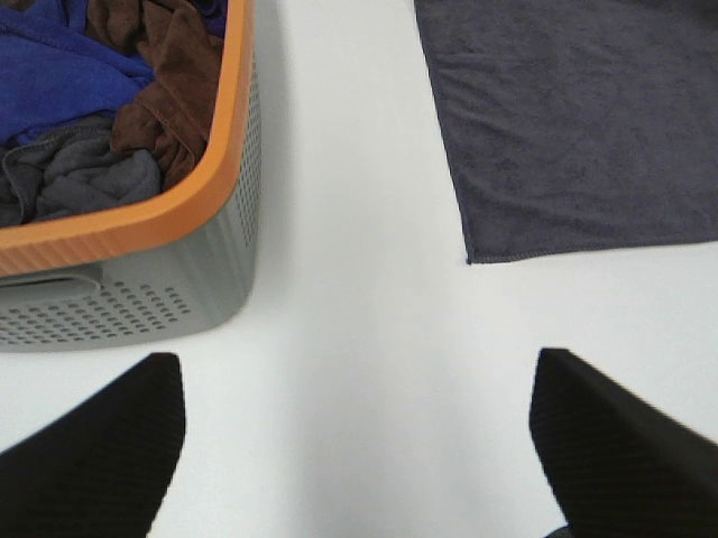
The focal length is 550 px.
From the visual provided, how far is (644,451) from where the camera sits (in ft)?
0.26

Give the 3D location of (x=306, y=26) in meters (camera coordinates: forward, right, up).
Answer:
(0.554, -0.050, 0.217)

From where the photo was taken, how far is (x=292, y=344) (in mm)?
406

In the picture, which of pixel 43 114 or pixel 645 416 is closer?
pixel 645 416

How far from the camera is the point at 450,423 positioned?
386 mm

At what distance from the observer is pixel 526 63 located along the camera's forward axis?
21.36 inches

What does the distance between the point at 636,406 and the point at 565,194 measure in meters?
0.41

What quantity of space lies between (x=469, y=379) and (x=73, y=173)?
0.31 m

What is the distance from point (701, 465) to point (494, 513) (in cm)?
32.4

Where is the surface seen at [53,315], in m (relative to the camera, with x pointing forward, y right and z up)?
(0.318, -0.173, -0.041)

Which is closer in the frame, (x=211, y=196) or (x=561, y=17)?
(x=211, y=196)

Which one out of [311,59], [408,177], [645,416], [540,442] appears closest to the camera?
[645,416]

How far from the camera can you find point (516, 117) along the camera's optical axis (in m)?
0.51

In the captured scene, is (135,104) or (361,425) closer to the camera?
(361,425)

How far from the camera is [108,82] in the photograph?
435 mm

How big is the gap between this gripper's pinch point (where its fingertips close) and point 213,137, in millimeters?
166

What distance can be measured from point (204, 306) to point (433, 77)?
314 millimetres

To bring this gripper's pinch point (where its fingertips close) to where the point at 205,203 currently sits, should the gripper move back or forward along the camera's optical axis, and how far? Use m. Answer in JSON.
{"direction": "forward", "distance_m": 0.127}

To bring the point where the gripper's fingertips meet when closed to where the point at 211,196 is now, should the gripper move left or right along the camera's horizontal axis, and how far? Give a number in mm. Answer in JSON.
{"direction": "left", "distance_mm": 65}

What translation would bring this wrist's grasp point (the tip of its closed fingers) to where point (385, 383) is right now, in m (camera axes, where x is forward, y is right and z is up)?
(0.276, 0.020, -0.068)

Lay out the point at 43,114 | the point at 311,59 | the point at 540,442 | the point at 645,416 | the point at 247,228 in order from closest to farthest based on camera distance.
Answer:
the point at 645,416, the point at 540,442, the point at 247,228, the point at 43,114, the point at 311,59

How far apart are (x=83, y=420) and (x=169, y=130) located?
334 millimetres

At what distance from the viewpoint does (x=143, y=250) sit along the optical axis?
0.864ft

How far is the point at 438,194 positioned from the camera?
472 millimetres

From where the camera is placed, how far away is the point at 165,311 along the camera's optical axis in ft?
1.13

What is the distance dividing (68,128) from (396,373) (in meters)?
0.30

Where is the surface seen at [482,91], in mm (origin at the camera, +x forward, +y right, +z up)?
(524, 119, 145)
